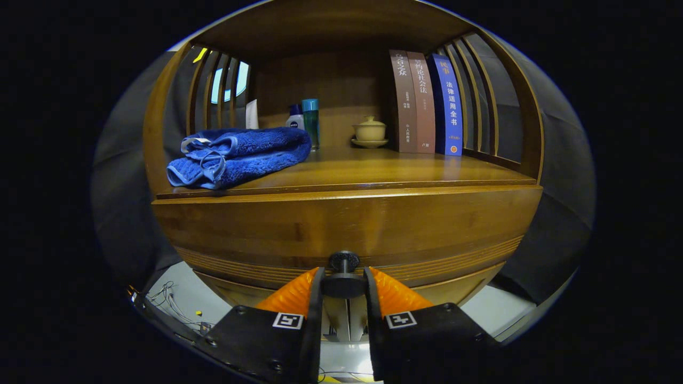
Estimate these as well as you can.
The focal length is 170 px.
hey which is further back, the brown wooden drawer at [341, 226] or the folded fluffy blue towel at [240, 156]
Looks like the folded fluffy blue towel.
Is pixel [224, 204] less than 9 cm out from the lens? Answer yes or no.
no
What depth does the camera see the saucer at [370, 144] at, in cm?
That's 35.2 cm.
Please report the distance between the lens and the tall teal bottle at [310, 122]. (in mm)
Estimated at 349 mm.
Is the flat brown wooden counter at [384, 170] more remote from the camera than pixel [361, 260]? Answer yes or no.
yes
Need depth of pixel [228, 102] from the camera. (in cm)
Estimated at 27.7 cm.
